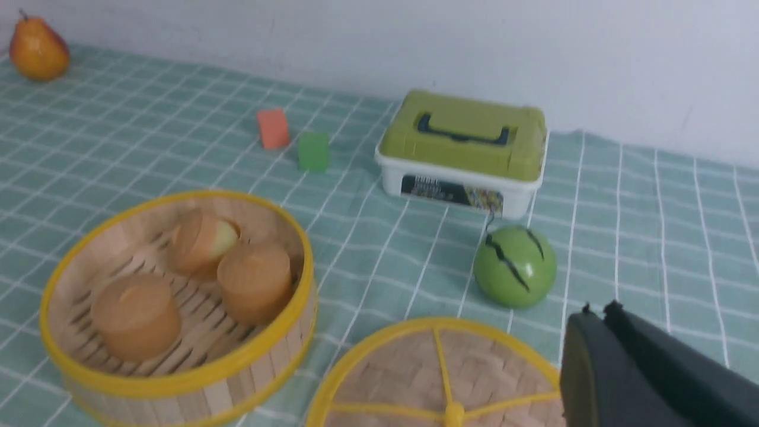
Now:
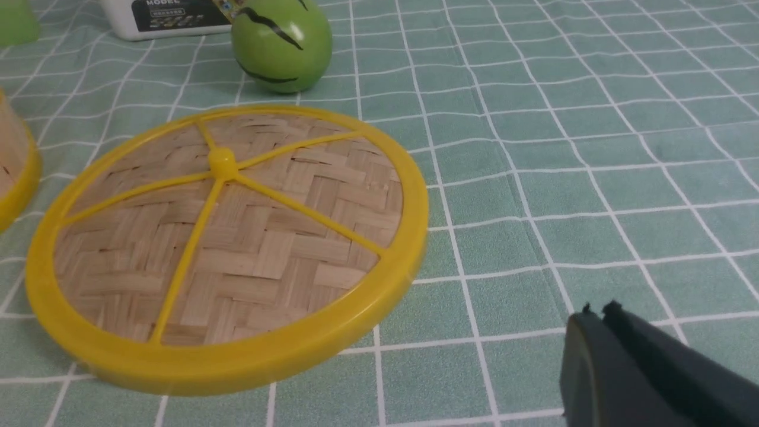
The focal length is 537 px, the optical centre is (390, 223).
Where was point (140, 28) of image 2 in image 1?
[402, 191]
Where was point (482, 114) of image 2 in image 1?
hidden
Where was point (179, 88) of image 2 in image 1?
[422, 268]
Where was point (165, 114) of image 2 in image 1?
[408, 297]
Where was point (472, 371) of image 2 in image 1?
out of view
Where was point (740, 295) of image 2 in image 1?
out of view
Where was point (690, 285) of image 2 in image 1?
out of view
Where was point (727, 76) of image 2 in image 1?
out of view
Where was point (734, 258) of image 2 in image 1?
out of view
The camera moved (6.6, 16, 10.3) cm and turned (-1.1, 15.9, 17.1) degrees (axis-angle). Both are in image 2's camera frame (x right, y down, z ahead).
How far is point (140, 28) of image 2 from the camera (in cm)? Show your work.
In image 1: (402, 191)
Lens distortion: small
Corrected for the turn = (402, 191) rotated by (1.1, -15.9, -17.1) degrees = (240, 200)
Parallax in y = 200 - 28 = 172 px
Pixels from centre = 200 - 223 = -23 px
Depth = (focal length · move down - pixels from centre · move ahead) / parallax = (537 · 16 - (-23) · 10.3) / 172 = (8592 - (-236.9)) / 172 = 8828.9 / 172 = 51.3 cm
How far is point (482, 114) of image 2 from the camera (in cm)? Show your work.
In image 1: hidden, so can't triangulate
Estimated depth ≈ 39.9 cm
